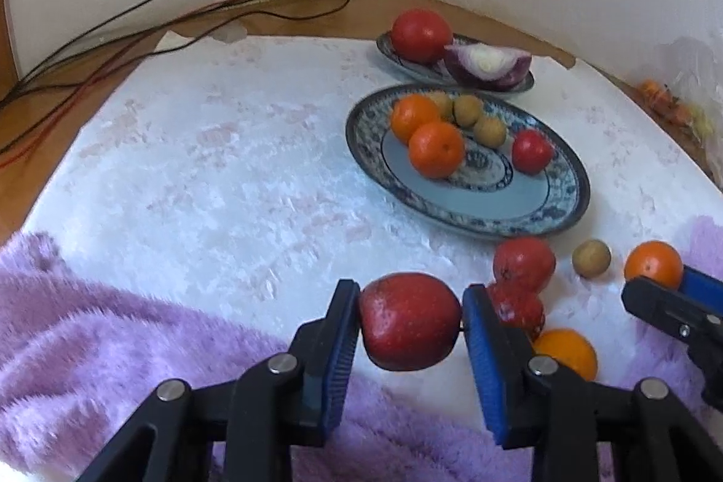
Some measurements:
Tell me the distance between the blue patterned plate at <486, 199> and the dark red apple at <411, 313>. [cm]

14.5

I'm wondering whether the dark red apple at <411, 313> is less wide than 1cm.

No.

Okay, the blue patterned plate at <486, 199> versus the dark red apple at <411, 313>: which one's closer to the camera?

dark red apple

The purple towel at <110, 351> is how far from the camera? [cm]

9.5

